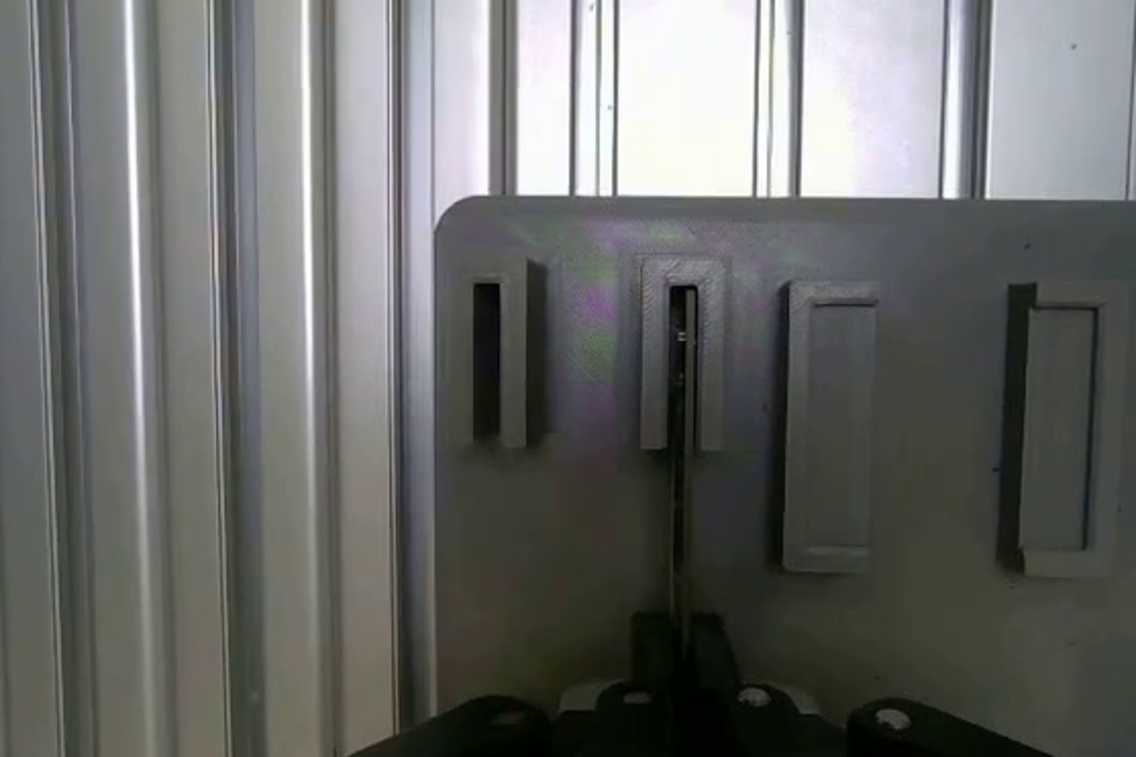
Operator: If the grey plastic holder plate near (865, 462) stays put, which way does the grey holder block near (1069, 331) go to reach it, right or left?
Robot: left
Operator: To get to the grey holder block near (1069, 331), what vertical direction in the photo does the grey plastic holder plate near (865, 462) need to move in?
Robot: up
